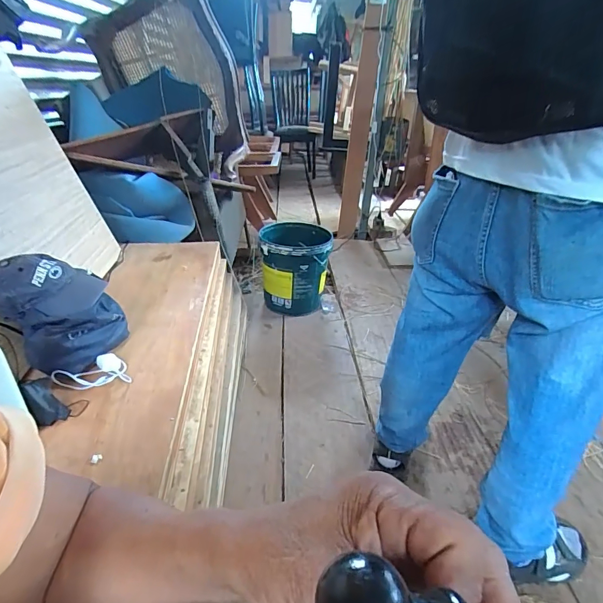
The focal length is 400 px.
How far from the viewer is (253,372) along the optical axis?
1.405 meters

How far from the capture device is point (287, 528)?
0.171 meters

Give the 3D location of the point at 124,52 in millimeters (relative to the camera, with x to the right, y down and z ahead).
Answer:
(-703, -986, 1594)

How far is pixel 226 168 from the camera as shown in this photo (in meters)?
1.565

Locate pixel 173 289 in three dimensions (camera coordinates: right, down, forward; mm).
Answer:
(-388, -36, 1213)

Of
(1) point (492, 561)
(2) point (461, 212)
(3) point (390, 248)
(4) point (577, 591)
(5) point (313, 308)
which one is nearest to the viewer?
(1) point (492, 561)

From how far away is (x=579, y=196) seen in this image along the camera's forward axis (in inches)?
21.45

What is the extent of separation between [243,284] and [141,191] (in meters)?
0.672

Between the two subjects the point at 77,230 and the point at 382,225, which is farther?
the point at 382,225

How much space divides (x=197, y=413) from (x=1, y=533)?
64.2 centimetres

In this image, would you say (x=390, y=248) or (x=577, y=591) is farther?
(x=390, y=248)

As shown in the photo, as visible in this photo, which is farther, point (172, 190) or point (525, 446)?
point (172, 190)

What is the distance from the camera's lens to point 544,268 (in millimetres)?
587

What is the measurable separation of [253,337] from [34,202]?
84.8 cm

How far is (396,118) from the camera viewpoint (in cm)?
237.1

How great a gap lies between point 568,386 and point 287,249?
109.7 centimetres

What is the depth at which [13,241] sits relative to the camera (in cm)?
92.3

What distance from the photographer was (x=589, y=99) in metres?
0.461

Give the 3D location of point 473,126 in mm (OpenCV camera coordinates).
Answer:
(237, -242, 569)

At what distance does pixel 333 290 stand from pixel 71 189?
124.8cm

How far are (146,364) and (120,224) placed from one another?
2.703 feet

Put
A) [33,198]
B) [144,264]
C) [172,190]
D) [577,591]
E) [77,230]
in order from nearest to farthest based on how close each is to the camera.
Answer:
[577,591] → [33,198] → [77,230] → [144,264] → [172,190]

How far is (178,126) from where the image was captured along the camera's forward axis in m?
1.628
